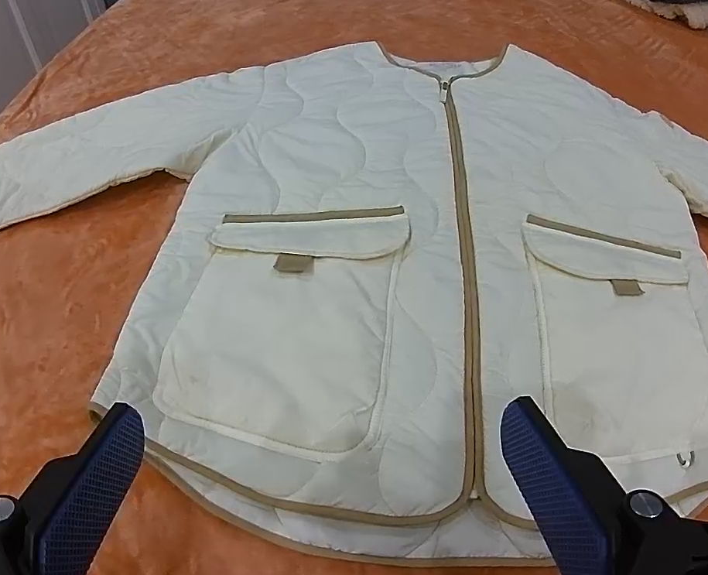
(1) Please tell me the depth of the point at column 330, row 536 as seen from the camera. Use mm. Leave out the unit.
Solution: 255
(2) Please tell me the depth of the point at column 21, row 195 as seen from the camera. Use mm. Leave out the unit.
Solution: 439
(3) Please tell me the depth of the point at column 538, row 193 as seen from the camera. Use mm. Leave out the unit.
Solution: 421
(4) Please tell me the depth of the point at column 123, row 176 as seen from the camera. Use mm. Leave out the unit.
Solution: 428
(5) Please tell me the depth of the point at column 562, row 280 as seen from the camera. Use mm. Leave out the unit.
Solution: 357
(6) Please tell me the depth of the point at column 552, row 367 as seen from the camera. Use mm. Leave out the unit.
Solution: 314
